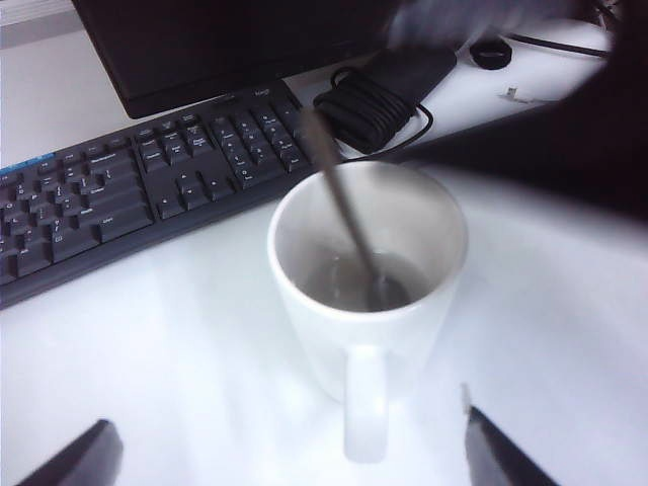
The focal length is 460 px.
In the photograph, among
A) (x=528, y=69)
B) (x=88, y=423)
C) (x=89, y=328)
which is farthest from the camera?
(x=528, y=69)

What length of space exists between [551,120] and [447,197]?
3.19 inches

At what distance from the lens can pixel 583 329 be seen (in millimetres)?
291

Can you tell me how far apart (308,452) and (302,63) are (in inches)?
10.27

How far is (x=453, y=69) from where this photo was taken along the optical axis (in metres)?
0.478

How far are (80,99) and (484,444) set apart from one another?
52.9cm

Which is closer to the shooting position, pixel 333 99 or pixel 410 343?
pixel 410 343

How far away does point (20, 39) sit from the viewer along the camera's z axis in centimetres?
58.1

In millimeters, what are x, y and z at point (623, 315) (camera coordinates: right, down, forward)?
(186, 45, 295)

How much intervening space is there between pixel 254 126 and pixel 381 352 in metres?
0.270

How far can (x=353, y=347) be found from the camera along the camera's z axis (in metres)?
0.184

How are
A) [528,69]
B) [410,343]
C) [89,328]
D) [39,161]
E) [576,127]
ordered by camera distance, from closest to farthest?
[576,127], [410,343], [89,328], [39,161], [528,69]

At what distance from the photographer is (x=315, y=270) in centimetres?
22.8

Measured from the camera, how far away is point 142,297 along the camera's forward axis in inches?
12.82

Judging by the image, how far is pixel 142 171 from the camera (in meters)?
0.373

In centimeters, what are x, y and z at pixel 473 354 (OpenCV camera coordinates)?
(8.7, 6.8, 28.4)

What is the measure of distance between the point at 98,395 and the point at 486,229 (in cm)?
28.5

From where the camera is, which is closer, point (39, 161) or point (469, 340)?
point (469, 340)

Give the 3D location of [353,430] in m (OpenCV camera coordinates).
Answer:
(0.008, 0.072, 0.178)

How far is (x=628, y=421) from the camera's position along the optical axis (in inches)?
10.03

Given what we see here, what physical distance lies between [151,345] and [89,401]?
4.6 centimetres

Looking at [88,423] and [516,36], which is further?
[516,36]

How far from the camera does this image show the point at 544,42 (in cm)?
48.8
